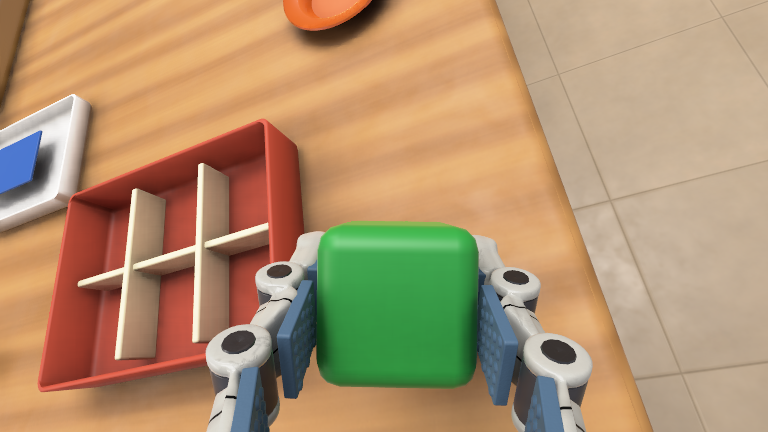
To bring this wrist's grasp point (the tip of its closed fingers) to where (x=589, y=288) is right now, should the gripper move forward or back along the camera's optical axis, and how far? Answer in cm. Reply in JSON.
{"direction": "forward", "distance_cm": 8.5}

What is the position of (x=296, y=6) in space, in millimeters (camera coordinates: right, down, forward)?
(-84, -201, 367)

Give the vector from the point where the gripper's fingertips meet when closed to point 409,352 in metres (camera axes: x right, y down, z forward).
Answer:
(0.003, 0.016, -0.027)

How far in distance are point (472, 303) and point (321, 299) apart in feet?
0.147

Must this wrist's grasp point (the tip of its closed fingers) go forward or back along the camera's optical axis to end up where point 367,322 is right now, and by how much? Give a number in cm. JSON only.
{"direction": "back", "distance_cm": 2.7}

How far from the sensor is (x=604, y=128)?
112.8cm

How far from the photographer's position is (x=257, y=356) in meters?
0.088

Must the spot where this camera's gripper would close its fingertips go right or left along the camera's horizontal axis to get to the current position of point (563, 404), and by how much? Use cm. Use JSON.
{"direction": "right", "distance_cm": 3.2}

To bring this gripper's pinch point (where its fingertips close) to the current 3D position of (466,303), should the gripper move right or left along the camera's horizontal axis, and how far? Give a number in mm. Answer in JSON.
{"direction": "right", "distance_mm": 20}

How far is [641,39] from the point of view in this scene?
1169mm

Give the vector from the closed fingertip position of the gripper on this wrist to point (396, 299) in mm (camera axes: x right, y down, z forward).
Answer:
(-1, 0, -27)

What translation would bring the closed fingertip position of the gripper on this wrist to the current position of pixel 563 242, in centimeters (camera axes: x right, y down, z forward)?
(10.6, -0.8, 9.6)

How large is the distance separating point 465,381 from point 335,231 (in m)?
0.059

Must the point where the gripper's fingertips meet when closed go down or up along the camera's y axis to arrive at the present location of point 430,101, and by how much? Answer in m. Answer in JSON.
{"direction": "up", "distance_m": 0.113}

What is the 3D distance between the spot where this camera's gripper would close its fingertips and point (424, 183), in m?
0.152

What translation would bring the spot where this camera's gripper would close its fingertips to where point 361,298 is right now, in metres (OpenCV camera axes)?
(-0.011, 0.000, -0.027)

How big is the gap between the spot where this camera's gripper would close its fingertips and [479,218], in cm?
13.5

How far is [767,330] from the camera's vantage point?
0.865m

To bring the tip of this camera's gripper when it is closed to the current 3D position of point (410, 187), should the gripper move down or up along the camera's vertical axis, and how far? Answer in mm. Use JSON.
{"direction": "up", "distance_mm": 45}

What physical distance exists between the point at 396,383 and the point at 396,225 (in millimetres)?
47
